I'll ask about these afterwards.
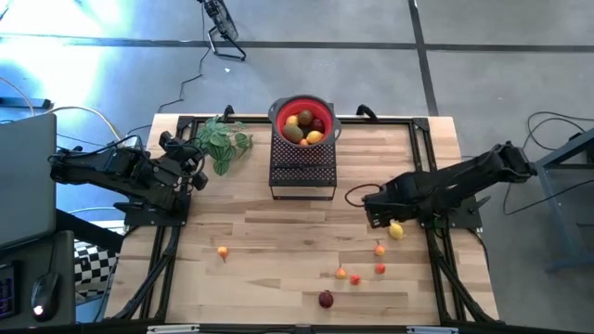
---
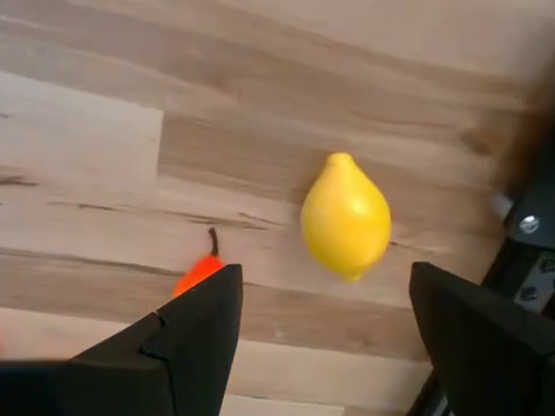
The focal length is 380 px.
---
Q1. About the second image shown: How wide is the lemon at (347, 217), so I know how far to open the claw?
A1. approx. 4.4 centimeters

